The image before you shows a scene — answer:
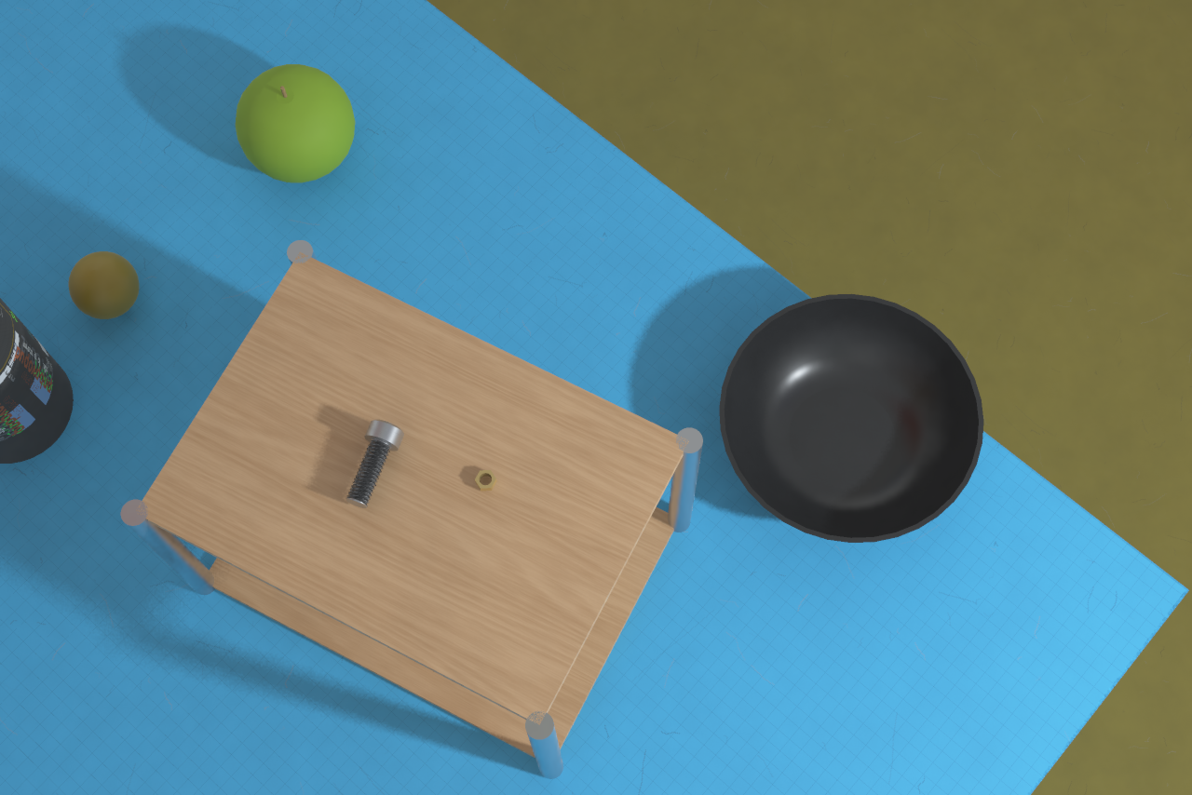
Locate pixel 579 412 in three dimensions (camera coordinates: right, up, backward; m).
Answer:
(-0.009, -0.008, -0.869)

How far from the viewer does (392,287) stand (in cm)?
106.5

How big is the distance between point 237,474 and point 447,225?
281mm

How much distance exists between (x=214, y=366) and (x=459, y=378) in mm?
241

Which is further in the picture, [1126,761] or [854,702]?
[1126,761]

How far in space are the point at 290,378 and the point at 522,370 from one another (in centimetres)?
12.3

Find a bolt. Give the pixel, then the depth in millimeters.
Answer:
(373, 460), 845 millimeters

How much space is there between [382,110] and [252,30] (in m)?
0.111

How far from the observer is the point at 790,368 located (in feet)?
3.376

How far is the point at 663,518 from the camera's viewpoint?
1003 mm

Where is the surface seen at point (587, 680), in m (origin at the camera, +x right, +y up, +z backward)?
(-0.005, -0.166, -0.971)

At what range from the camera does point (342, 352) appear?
882mm

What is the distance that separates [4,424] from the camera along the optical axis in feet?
3.189

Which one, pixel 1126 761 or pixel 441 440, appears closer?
pixel 441 440

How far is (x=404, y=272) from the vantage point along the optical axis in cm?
106.8

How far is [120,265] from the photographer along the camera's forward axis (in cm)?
103.2

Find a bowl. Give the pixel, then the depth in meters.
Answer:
[851,418], 1.026 meters

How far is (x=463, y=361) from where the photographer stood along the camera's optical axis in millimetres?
879

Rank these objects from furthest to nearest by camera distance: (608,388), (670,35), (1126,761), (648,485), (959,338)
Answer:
(670,35), (959,338), (1126,761), (608,388), (648,485)
